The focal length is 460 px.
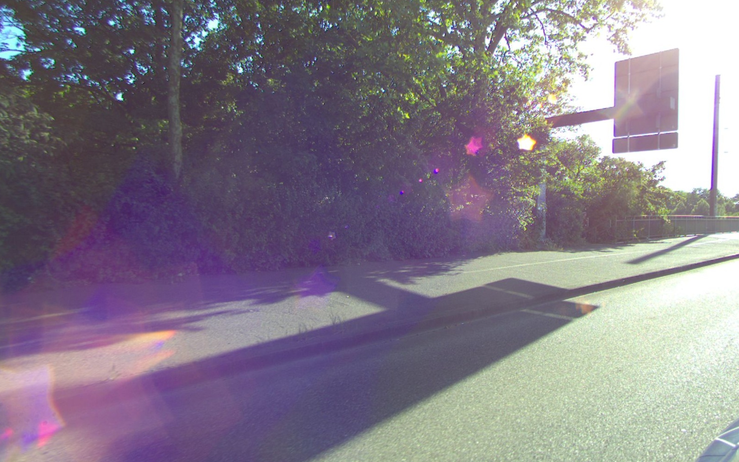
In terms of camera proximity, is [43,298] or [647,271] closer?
[43,298]

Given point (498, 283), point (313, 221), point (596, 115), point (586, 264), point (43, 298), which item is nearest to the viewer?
point (43, 298)

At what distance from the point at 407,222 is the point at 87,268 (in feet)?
23.2

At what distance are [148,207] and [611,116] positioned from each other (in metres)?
14.6

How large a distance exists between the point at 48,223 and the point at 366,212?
6.44 meters

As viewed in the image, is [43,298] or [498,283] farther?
[498,283]

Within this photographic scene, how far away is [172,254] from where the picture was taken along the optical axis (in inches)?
336

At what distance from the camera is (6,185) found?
21.8 feet

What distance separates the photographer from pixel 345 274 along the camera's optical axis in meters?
8.88

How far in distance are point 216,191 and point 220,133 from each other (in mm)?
1511

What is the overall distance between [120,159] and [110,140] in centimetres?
38

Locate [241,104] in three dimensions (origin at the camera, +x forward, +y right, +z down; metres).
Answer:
(8.67, -2.46, -2.34)

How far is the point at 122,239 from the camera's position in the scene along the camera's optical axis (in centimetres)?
773

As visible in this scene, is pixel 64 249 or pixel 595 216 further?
pixel 595 216

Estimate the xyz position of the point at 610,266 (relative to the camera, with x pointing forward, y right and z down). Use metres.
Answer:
(11.37, 5.85, 0.83)

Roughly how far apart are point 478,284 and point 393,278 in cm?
156

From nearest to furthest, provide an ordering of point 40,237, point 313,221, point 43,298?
point 43,298
point 40,237
point 313,221

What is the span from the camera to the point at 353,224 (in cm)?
1098

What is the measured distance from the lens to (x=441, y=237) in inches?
513

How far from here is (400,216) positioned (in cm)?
1155

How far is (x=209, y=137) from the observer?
970 centimetres

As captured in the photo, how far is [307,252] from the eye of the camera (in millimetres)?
9857

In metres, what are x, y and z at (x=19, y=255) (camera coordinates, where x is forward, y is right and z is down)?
(7.08, -5.45, 0.37)
